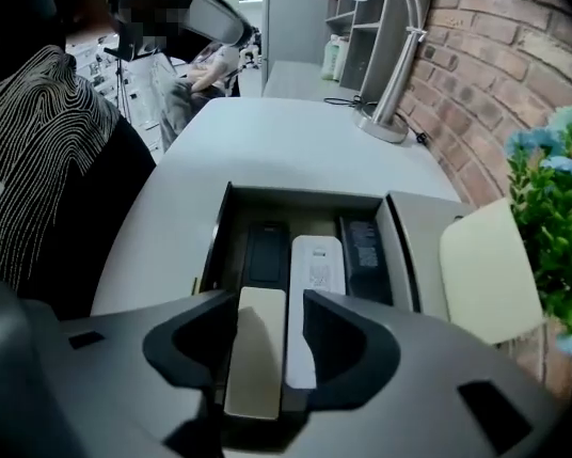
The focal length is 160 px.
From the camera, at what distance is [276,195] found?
0.171 metres

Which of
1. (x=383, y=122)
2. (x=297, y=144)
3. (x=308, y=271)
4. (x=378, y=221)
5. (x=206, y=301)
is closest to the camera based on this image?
(x=206, y=301)

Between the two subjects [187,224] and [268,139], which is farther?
[268,139]

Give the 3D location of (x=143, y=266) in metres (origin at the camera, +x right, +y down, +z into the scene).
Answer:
(-0.167, 0.049, 0.150)

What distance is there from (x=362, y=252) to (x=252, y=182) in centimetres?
16.6

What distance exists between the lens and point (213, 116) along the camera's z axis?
1.012 feet

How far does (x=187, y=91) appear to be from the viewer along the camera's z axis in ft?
2.304

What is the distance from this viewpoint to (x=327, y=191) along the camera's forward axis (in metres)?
0.168

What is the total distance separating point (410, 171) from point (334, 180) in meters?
0.183

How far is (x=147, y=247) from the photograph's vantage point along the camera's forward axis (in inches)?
6.34

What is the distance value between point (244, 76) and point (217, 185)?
12.291ft

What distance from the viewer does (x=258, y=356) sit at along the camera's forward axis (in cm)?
11.2

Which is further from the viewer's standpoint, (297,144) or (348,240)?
(297,144)

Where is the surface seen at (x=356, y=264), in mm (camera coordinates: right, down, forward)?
(68, 34, 151)

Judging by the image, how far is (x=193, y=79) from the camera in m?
0.736

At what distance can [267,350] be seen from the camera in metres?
0.115

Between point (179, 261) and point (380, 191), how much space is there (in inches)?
11.54

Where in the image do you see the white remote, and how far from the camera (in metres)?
(316,267), 0.149 metres
